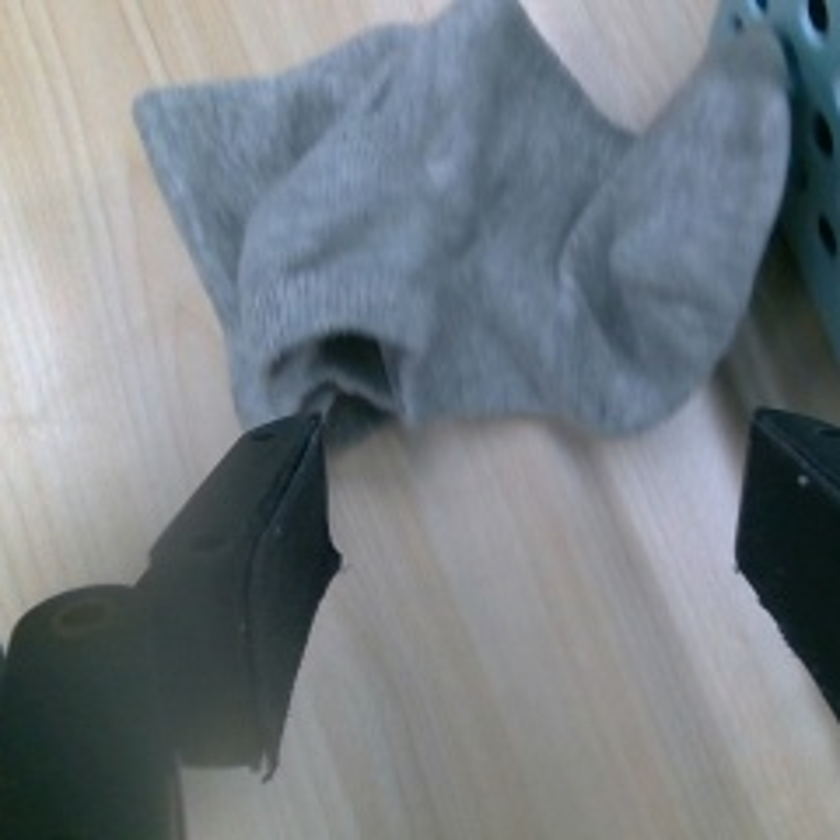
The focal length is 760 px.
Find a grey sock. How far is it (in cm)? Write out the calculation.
Location: (470, 246)
Edges: (173, 207), (772, 224)
Span in the image = √((772 - 173)² + (224 - 207)²) = 599 px
Real span ≈ 12.0 cm
Distance from the camera = focal length · real span / span in the image = 760 · 12.0 / 599 = 15.2 cm
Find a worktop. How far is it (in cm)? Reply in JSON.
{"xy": [498, 645], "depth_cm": 17.2}
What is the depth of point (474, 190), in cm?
16.2
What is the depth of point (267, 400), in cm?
16.2
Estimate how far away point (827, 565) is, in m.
0.081
